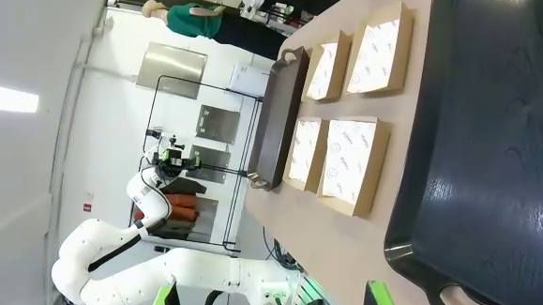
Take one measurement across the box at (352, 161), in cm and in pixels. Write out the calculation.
Physical span ≈ 14.7 cm
Opposite edges: (342, 212), (361, 118)
Span in the image = √((361 - 342)² + (212 - 118)²) = 96 px
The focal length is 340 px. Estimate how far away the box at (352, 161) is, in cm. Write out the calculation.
Depth = focal length · physical span / span in the image = 340 · 14.7 / 96 = 52.1 cm
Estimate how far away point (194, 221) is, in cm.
436.0
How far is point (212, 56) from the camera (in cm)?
415.7
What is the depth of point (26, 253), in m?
3.031
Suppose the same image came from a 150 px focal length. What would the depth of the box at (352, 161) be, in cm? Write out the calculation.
Depth = focal length · physical span / span in the image = 150 · 14.7 / 96 = 23.0 cm
